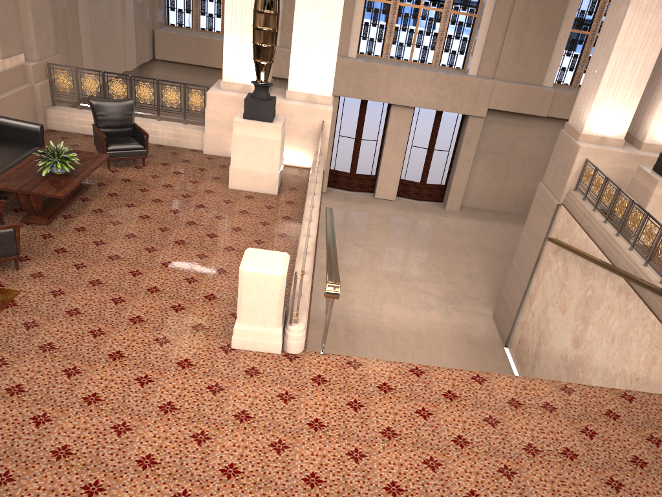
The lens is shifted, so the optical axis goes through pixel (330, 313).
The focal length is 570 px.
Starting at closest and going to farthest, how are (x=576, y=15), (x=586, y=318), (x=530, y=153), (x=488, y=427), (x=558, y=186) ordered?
(x=488, y=427)
(x=586, y=318)
(x=558, y=186)
(x=576, y=15)
(x=530, y=153)

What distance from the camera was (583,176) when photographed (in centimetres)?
926

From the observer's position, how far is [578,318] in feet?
27.6

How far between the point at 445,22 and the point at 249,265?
13031mm

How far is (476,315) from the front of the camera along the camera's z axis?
1194 cm

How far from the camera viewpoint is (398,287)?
12.5 metres

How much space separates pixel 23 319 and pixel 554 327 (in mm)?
7554

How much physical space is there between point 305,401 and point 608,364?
15.7 feet

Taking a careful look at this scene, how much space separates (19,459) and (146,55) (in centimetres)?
1311

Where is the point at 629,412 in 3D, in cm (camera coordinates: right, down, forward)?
(264, 87, 503)

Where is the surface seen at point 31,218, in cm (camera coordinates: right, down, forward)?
(-340, -108, 647)

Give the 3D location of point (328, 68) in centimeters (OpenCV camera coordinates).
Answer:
(-3, -375, 873)

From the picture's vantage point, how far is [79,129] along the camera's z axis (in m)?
9.18

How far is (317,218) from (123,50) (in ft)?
29.2

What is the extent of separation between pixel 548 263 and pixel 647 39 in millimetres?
3573

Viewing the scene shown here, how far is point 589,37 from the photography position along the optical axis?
49.2ft

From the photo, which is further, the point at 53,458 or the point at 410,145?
the point at 410,145

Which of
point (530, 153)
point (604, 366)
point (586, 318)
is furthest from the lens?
point (530, 153)

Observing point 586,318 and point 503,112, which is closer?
point 586,318

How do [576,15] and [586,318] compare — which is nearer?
[586,318]

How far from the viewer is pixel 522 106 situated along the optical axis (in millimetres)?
15040

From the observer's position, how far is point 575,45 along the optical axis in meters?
15.1

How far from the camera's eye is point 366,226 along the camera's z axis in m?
15.0
